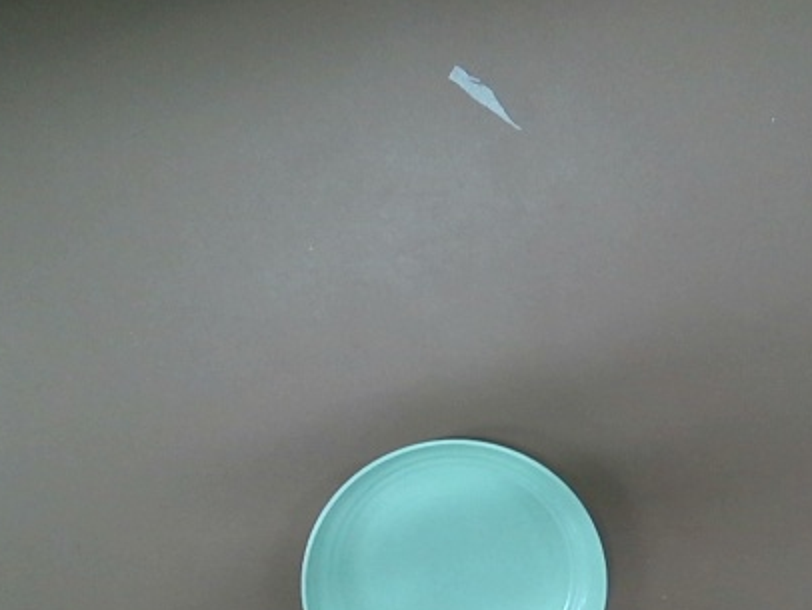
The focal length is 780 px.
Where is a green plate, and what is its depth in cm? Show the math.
Position in the image: (453, 561)
Edge pixels: (303, 585), (605, 585)
Size in the image = 605 - 303 = 302 px
Real size ≈ 19.7 cm
Distance from the camera = focal length × real size / size in the image = 780 × 19.7 / 302 = 50.9 cm
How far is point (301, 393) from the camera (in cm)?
50.4
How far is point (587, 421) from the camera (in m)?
0.513
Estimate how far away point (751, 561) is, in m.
0.533
